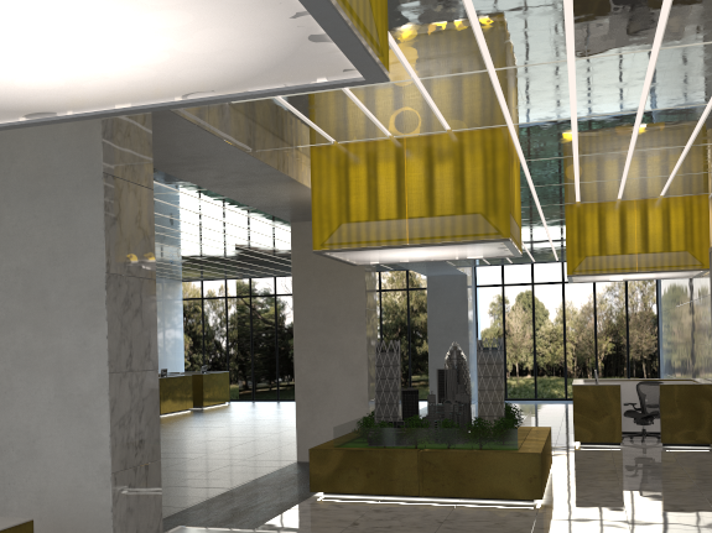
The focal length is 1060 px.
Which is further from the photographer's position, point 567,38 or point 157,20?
point 567,38

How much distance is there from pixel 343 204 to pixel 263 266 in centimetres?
2624

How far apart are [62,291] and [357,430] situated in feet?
29.2

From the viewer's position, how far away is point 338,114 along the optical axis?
15.8 metres

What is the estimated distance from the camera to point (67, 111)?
22.1 feet

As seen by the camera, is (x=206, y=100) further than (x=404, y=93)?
No

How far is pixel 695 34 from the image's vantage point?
1302 centimetres

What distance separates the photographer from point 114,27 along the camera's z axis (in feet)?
16.7

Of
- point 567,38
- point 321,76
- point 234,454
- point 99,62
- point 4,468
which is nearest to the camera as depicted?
point 99,62

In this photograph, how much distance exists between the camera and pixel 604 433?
2732 cm

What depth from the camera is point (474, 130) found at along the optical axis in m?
17.6

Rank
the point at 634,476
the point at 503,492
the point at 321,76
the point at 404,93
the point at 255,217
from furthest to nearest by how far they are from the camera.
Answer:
the point at 255,217, the point at 634,476, the point at 503,492, the point at 404,93, the point at 321,76

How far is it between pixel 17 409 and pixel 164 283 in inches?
1532

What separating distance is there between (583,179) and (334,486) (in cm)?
940

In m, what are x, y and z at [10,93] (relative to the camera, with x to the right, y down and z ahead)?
(-2.03, -1.06, 6.14)

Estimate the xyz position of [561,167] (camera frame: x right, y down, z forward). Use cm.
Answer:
(378, -185, 2205)

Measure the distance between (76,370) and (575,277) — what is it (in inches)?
795

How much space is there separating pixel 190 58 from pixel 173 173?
11.1 m

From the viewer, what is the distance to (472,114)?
16.5 metres

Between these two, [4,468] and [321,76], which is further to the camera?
[4,468]

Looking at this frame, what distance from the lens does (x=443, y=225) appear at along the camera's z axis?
17628 mm

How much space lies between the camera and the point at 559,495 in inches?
736

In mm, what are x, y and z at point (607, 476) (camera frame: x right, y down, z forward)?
(4563, 3984, 21312)
